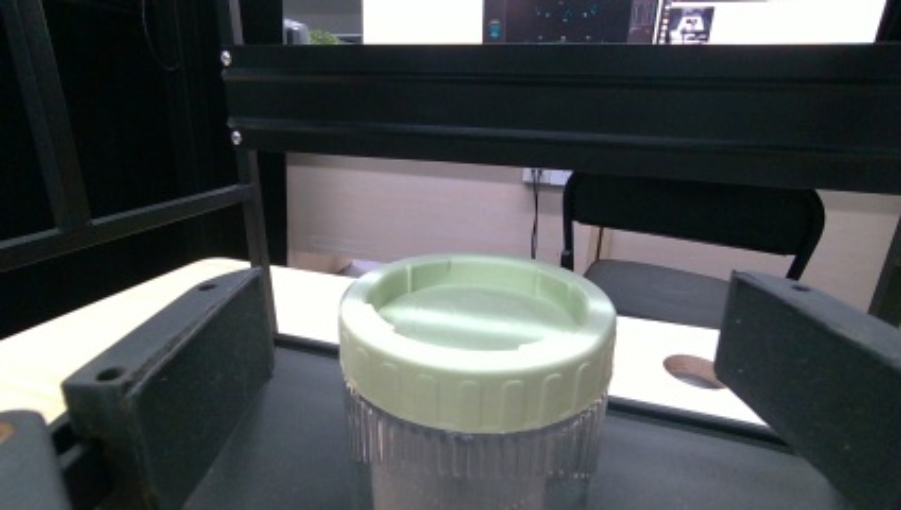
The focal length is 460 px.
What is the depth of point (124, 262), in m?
1.31
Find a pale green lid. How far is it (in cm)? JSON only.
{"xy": [479, 332], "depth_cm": 12.9}
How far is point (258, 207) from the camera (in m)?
0.33
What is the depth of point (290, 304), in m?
0.46
